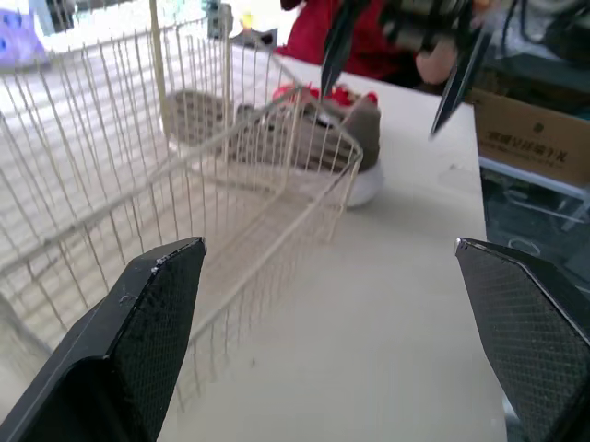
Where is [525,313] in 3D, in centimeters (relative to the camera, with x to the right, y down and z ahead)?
(4.4, 1.9, 7.1)

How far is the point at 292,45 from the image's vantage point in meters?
0.98

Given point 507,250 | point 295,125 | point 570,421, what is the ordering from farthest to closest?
1. point 295,125
2. point 507,250
3. point 570,421

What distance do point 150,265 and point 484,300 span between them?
0.249 feet

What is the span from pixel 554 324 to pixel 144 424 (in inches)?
2.92

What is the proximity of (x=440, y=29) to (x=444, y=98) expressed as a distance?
0.05 meters

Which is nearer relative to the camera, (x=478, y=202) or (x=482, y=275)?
(x=482, y=275)

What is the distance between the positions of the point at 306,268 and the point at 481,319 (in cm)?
26.0

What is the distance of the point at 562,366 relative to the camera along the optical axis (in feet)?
0.20

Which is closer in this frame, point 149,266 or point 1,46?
point 149,266

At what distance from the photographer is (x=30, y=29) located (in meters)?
0.53

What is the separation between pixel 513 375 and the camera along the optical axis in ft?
0.25

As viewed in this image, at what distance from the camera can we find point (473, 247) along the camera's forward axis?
9.2 cm

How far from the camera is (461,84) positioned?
10.17 inches

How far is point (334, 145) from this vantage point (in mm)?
386

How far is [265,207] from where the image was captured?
401 millimetres

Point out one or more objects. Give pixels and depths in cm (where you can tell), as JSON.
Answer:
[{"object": "tan shoe", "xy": [304, 146], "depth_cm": 39.4}, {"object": "basket", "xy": [183, 183]}]

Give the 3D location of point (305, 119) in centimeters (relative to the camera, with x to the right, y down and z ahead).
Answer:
(0.7, -10.8, 39.9)
